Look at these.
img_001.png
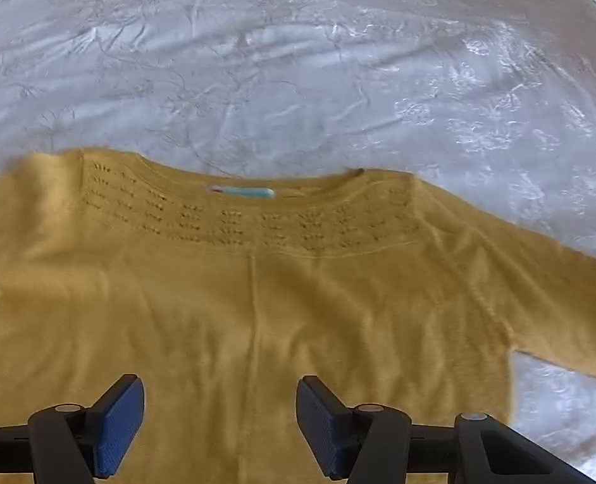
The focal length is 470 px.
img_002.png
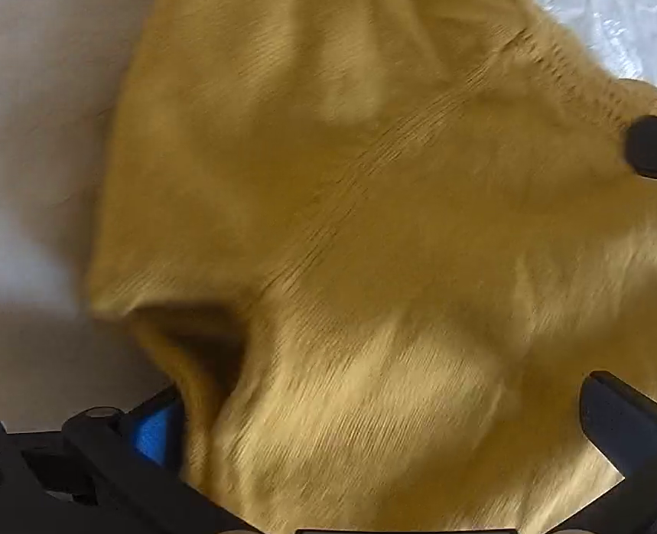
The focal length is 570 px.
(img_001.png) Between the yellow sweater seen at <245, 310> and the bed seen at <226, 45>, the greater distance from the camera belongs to the bed.
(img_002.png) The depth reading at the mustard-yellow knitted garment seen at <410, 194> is 147 mm.
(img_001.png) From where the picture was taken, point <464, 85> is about 621 mm away.
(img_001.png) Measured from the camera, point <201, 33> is 606 mm away.
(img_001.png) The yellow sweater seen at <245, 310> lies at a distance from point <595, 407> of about 316 mm.
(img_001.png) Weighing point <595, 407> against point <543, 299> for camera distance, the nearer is point <595, 407>.
